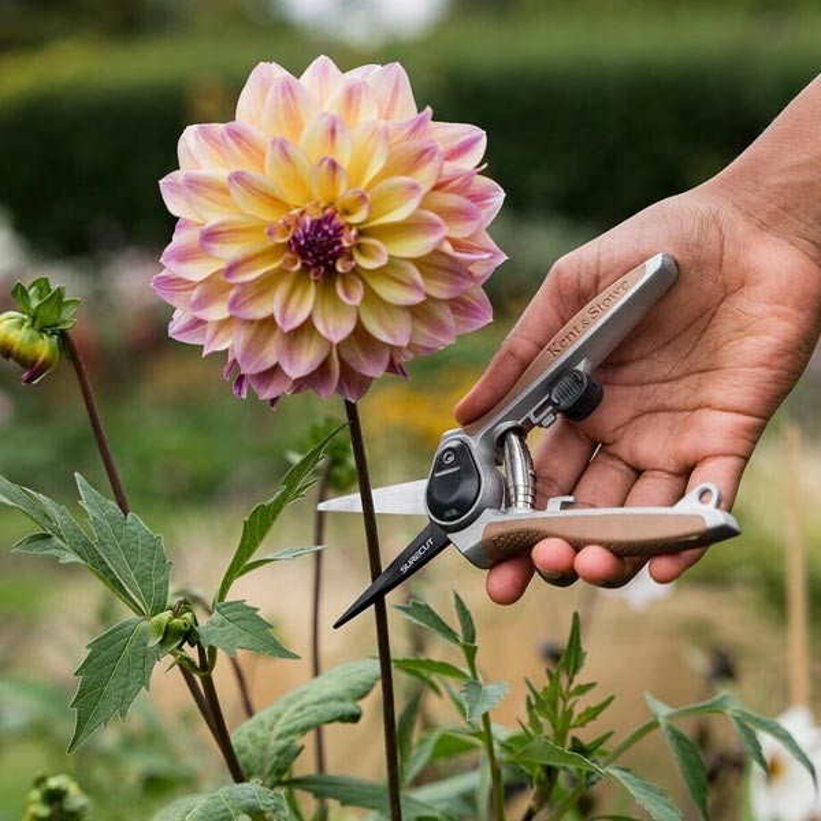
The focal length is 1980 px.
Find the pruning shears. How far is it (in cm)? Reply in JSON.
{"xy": [504, 467], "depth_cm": 78.5}
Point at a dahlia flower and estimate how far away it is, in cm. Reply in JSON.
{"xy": [327, 230], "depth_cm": 66.7}
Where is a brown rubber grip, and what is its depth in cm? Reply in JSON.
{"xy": [591, 534], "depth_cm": 70.9}
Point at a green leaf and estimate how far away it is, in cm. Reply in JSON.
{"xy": [272, 512], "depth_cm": 67.0}
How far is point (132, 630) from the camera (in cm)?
65.1
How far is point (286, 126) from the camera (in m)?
0.67
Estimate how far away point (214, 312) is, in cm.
67.4
